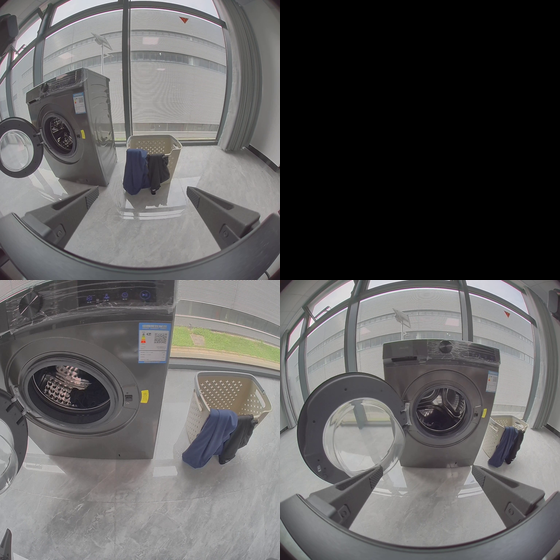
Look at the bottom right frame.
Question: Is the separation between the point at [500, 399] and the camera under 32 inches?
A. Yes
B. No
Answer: B

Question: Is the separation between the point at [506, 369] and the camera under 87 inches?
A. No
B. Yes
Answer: B

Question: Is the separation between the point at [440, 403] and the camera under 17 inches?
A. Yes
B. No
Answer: B

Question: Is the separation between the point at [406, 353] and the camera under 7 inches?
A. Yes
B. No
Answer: B

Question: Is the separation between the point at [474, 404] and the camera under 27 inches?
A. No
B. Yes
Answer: B

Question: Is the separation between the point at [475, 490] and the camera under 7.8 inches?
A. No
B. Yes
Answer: A

